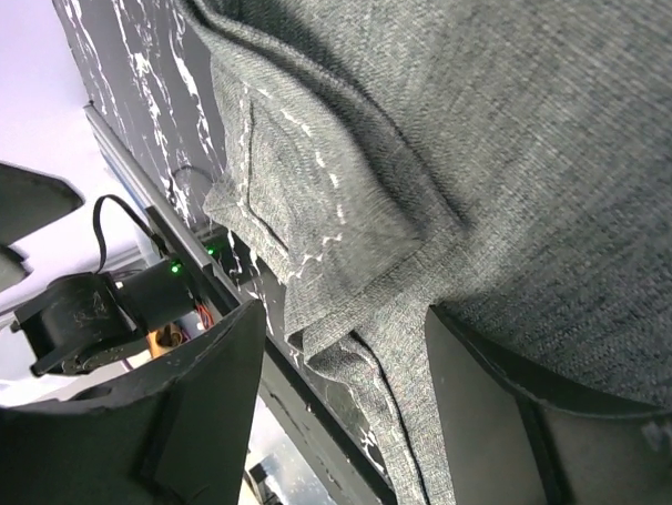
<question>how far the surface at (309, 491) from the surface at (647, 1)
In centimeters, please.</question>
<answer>Roughly 56.0 cm in a straight line.</answer>
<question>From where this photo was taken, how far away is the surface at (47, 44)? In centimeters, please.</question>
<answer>It's about 51.2 cm away.</answer>
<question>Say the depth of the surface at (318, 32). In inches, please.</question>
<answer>5.2 in from the camera.</answer>
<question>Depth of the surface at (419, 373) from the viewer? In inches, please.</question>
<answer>Looks like 6.5 in.</answer>
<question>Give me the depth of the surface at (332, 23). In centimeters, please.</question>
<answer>12.5 cm or so.</answer>
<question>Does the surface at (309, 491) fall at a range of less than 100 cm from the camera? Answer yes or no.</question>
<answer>yes</answer>
